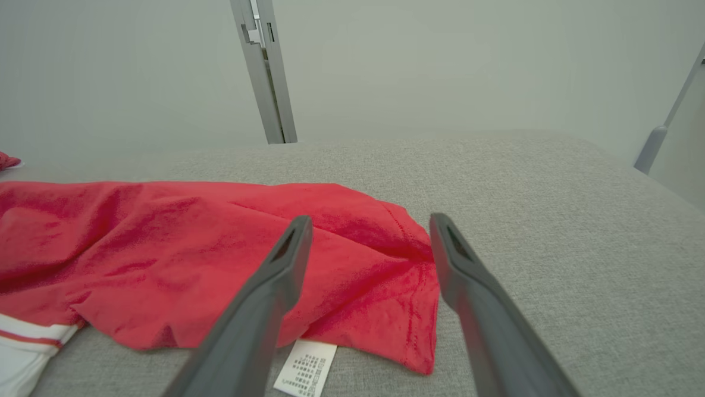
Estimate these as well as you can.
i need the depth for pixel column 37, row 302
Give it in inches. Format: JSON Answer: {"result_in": 7.8}
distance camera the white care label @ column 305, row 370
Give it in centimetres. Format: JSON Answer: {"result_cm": 16.5}
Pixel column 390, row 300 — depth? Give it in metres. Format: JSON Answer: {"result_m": 0.186}
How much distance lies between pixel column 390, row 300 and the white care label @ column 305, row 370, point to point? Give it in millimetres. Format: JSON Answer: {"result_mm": 64}
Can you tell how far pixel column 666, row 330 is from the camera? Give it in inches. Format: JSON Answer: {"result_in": 6.7}
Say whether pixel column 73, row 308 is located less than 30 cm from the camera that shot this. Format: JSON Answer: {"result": true}
